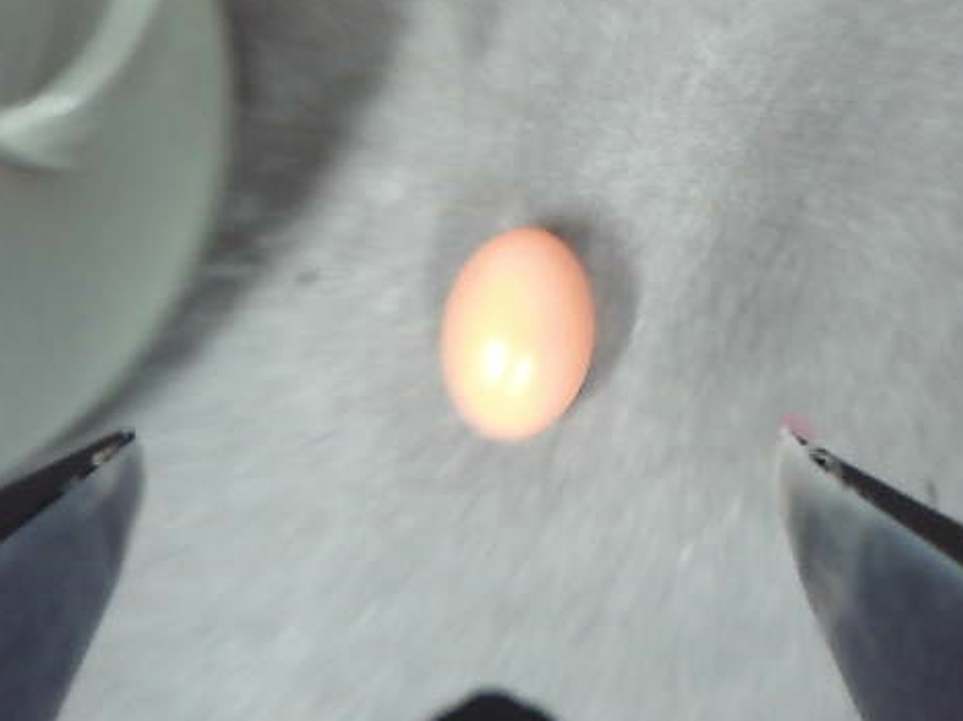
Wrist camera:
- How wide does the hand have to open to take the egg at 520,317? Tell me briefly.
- The egg at 520,317 has a width of 0.043 metres.
